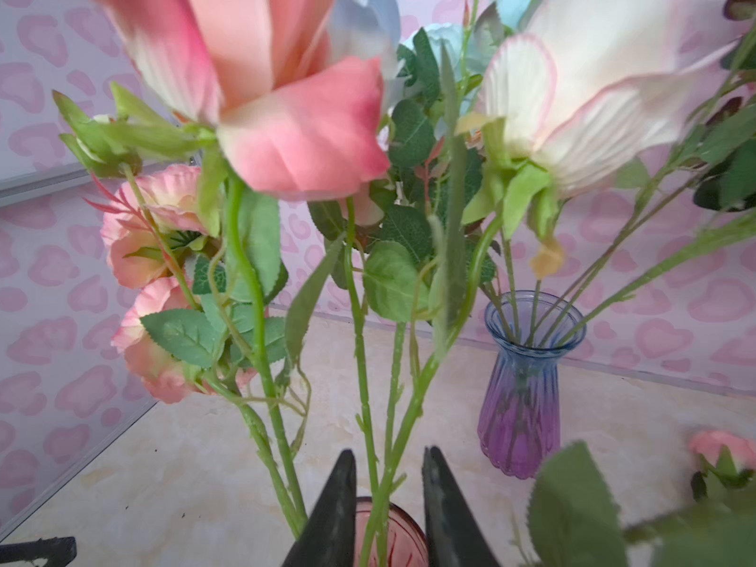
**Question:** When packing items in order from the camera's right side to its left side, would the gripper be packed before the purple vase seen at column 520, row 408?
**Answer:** no

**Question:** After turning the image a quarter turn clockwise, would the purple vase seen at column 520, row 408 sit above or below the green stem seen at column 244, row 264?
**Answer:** below

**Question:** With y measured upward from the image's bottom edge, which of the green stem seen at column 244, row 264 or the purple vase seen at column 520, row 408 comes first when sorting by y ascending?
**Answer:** the purple vase

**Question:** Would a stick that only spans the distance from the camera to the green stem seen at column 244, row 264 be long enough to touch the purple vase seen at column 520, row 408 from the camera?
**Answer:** no

